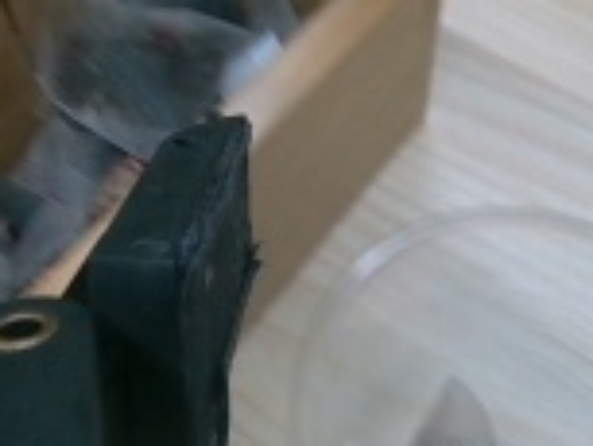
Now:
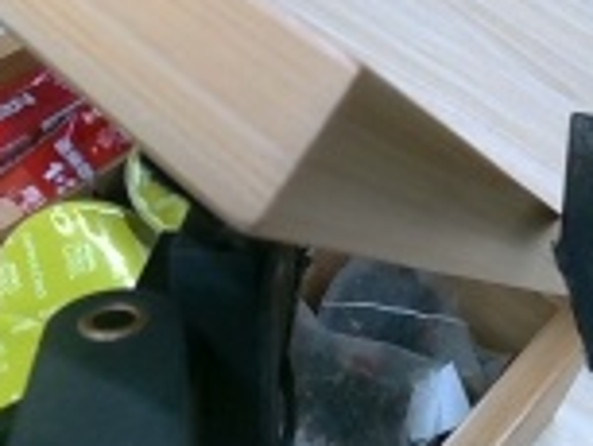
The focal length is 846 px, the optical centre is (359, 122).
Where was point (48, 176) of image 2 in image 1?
out of view
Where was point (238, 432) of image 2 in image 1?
on the gripper
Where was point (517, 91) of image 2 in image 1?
out of view
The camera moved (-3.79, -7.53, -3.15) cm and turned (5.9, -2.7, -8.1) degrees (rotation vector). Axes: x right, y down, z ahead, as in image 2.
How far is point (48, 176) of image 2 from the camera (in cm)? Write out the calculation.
Match in image 1: out of view, so can't triangulate
Depth: about 26.9 cm
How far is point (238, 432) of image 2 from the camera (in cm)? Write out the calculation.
Match in image 1: it moves with the camera, so can't triangulate
Depth: about 7.8 cm
